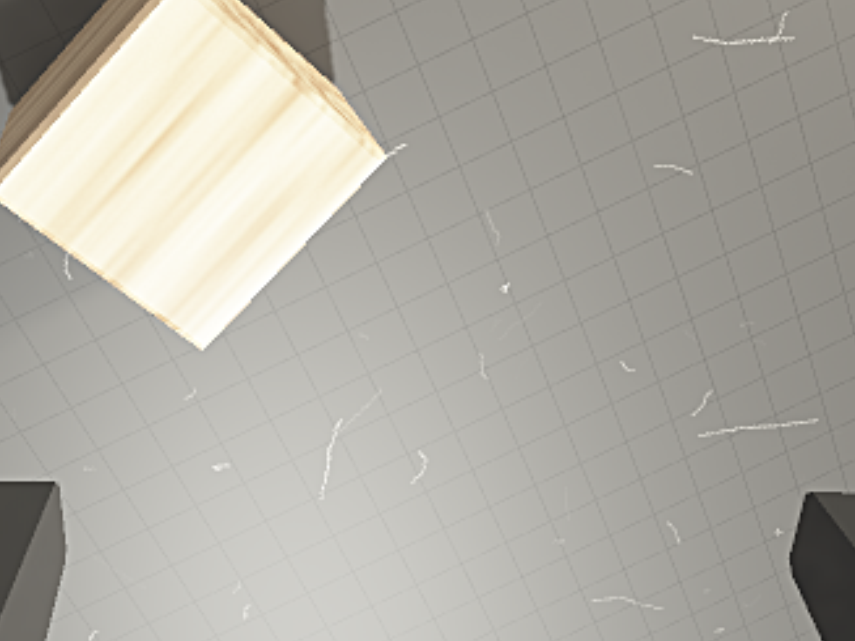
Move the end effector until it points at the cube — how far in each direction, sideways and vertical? left by 3.5 cm, then up by 0.2 cm
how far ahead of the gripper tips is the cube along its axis roughly 9.0 cm
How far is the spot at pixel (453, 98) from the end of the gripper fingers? roughly 15.3 cm
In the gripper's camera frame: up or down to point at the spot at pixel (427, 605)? down
